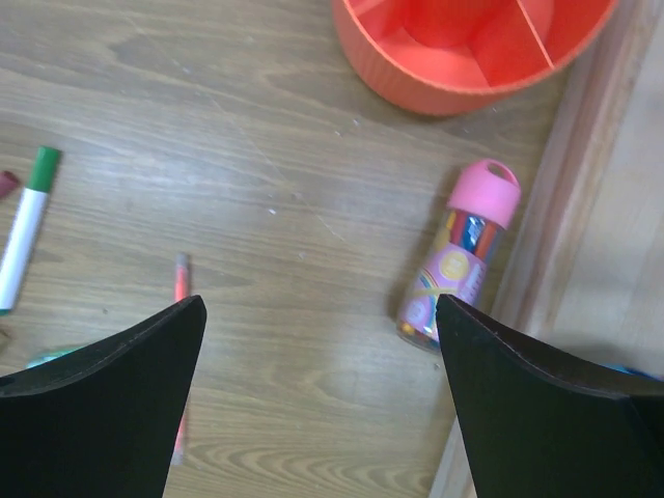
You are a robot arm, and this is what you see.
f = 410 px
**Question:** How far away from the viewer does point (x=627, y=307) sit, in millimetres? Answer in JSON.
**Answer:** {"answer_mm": 312}

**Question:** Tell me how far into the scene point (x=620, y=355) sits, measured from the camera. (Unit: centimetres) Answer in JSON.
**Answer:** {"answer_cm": 31.5}

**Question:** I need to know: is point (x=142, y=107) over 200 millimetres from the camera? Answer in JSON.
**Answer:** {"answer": true}

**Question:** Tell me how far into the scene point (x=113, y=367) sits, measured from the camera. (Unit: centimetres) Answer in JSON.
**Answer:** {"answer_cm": 8.9}

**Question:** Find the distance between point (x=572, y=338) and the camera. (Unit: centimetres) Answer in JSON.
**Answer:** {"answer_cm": 31.3}

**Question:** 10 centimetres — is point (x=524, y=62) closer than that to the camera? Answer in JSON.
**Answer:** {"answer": false}

